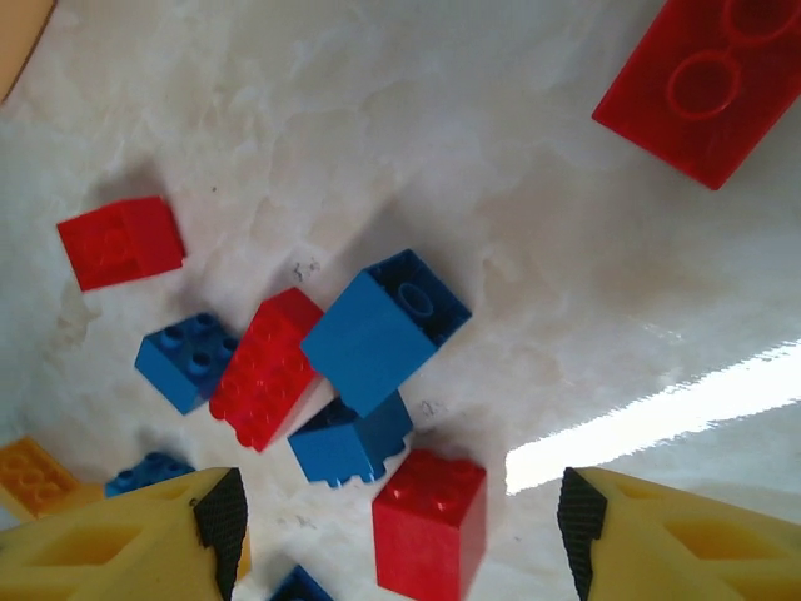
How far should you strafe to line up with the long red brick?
Looks like 51 millimeters left.
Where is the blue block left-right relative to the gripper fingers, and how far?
6 millimeters left to line up with the blue block.
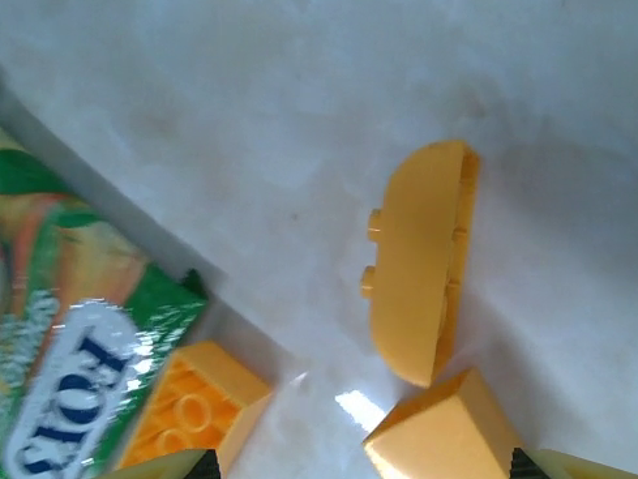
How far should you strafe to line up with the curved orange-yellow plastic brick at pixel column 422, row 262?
Looks like 15 millimeters right.
